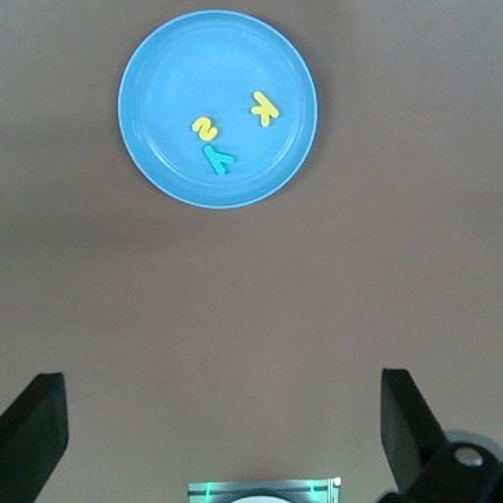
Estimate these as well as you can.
Does the blue plate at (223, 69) lie on the left-hand or right-hand side of the gripper?
left
What's the distance from my viewpoint to the blue plate, in cm? Number only.
53.6
